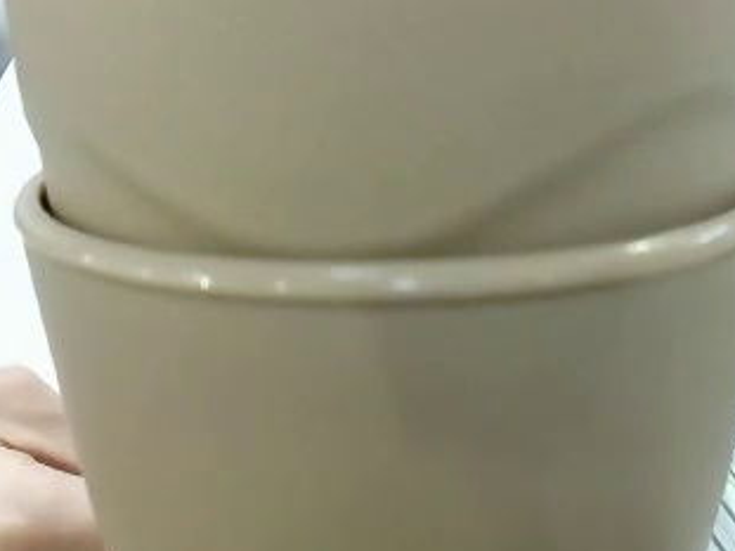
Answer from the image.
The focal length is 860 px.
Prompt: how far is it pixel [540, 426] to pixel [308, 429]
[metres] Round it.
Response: 0.02 m

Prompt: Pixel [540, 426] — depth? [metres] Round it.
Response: 0.07 m

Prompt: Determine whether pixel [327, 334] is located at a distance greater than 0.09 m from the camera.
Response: Nope

